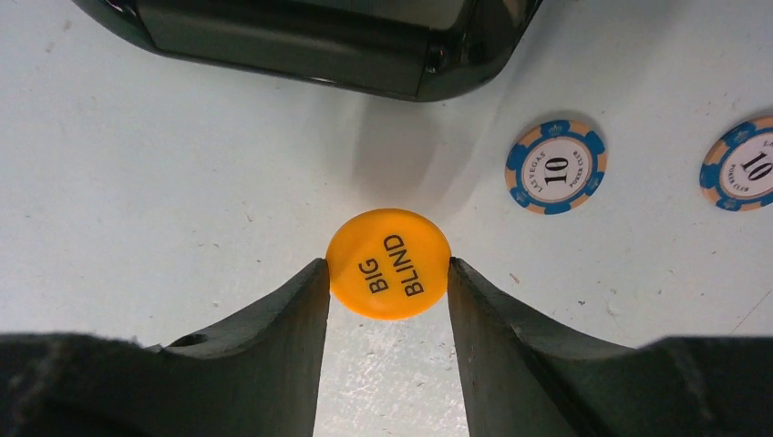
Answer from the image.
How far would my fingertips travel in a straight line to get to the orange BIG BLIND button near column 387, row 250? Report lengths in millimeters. 10
